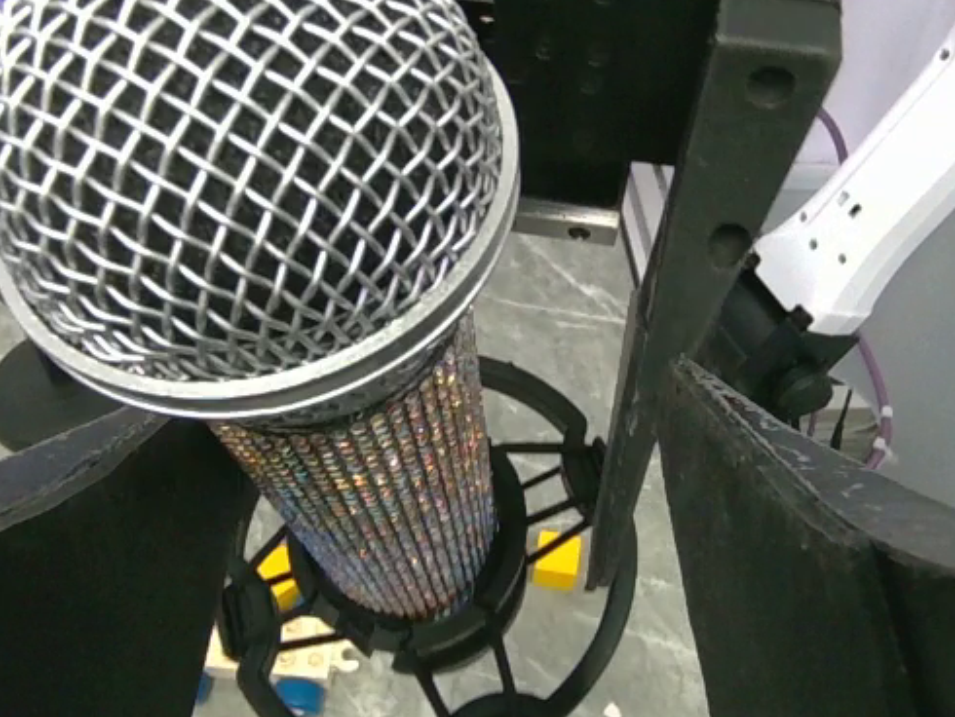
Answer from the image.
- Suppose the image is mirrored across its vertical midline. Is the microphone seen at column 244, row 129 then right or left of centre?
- Right.
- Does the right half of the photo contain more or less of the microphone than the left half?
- Less.
